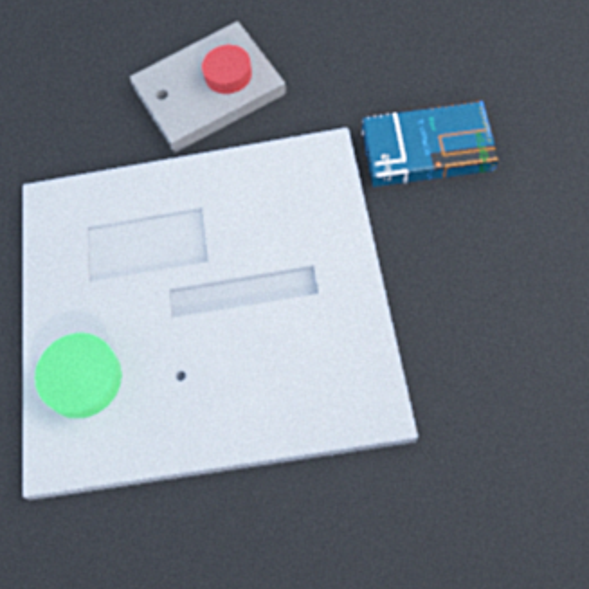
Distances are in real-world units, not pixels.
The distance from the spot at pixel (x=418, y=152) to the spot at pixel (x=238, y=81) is 0.102 m.
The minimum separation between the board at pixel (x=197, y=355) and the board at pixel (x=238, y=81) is 0.010 m.
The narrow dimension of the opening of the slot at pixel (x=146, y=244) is 0.031 m.
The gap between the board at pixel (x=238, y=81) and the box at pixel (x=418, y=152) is 0.048 m.
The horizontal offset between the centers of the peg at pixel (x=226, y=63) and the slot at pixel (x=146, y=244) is 0.109 m.
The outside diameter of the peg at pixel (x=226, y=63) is 0.026 m.
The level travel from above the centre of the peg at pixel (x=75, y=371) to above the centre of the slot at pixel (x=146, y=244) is 0.073 m.
